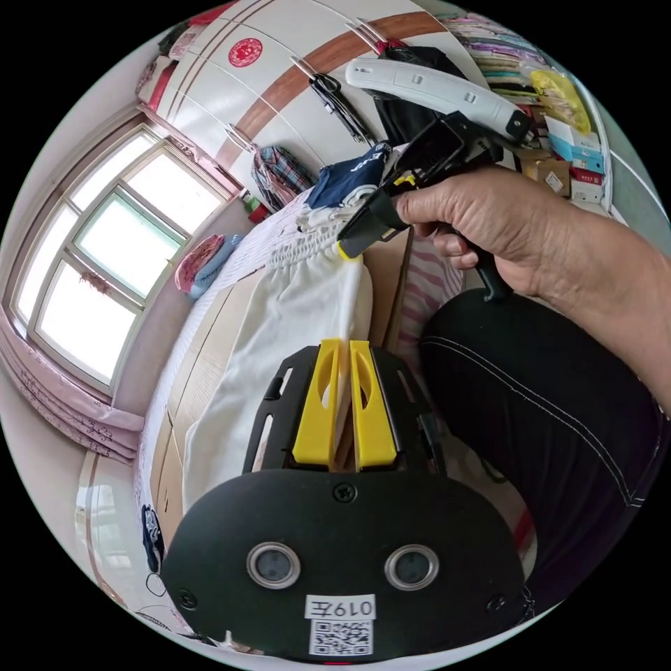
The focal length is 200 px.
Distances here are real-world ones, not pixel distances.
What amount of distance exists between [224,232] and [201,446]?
11.358 ft

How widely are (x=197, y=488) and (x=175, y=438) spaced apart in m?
0.562

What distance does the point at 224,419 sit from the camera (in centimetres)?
45.1

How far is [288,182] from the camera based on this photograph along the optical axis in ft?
6.806

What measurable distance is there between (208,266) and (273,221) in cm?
107.7

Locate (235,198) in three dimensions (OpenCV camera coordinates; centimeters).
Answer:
(-186.1, -258.6, 273.3)

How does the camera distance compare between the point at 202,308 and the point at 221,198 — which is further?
the point at 221,198

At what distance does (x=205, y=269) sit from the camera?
195.6 cm

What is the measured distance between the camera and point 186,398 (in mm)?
796

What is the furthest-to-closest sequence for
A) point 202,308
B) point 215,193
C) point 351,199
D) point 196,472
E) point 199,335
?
point 215,193, point 202,308, point 199,335, point 351,199, point 196,472

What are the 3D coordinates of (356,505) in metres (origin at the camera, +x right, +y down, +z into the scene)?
(0.005, 0.046, 0.044)

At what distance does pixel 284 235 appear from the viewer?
1.094 m

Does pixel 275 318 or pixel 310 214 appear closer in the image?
pixel 275 318

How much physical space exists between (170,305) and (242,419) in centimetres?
288.3

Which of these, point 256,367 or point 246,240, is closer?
point 256,367

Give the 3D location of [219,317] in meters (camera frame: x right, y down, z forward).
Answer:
(-0.662, -0.132, 0.980)

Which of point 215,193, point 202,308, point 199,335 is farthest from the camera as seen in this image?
point 215,193

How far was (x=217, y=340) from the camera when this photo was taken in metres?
0.825

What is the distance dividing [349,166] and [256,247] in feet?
3.167

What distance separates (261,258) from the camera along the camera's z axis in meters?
1.123

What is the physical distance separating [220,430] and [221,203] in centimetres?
414.5

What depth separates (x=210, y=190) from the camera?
2.599 m

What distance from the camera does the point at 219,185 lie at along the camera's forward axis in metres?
2.637
